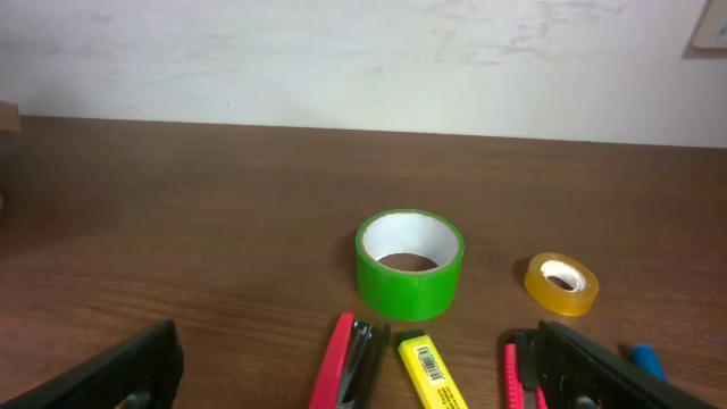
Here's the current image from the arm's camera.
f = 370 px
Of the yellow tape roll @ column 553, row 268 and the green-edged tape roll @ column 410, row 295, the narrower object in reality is the yellow tape roll.
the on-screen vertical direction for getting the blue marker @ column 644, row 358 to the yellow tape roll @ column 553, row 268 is up
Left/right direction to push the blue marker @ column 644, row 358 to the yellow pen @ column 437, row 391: left.
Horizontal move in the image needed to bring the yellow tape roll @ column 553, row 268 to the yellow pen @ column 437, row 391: left.
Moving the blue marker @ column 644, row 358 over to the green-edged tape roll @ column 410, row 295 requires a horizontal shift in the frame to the left.
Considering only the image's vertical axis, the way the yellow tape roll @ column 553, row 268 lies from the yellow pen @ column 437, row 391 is up.
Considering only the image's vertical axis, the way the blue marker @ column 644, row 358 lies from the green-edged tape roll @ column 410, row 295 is down.
